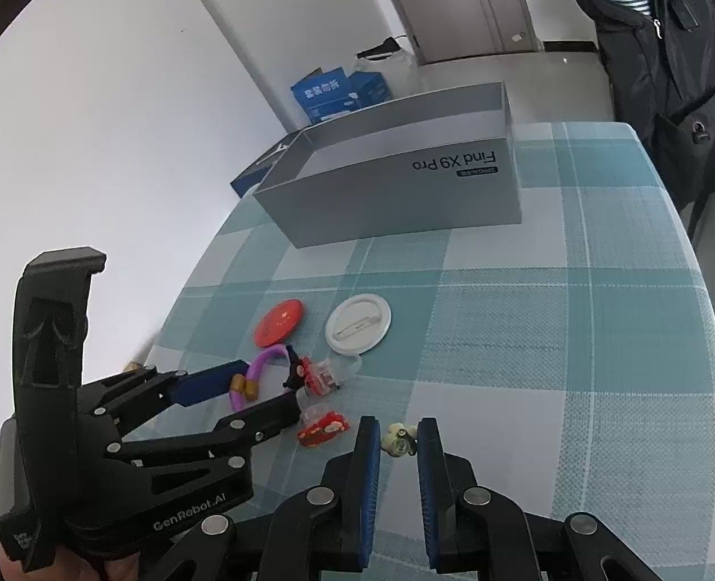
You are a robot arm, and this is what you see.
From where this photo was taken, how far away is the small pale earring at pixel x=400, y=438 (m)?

Around 0.119 metres

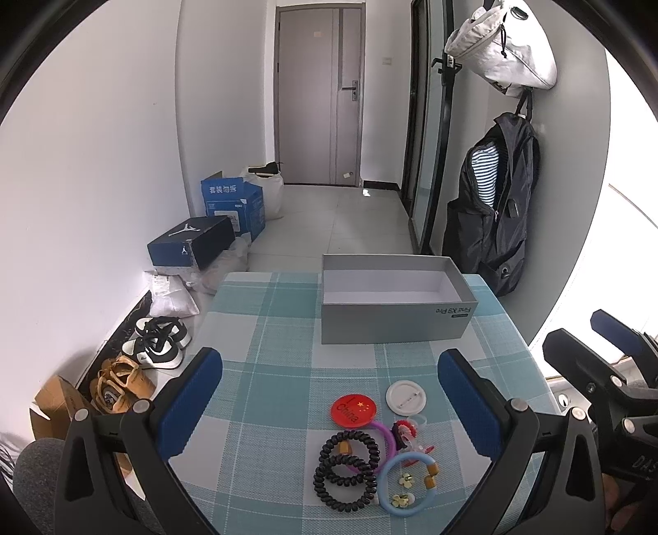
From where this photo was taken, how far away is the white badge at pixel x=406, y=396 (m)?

Around 0.233 metres

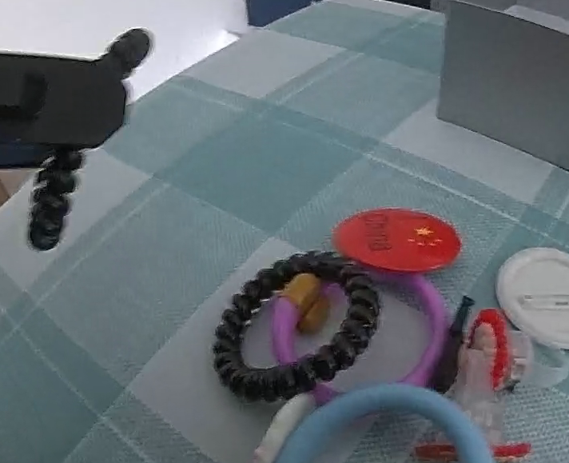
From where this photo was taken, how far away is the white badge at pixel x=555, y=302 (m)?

Around 0.144 metres

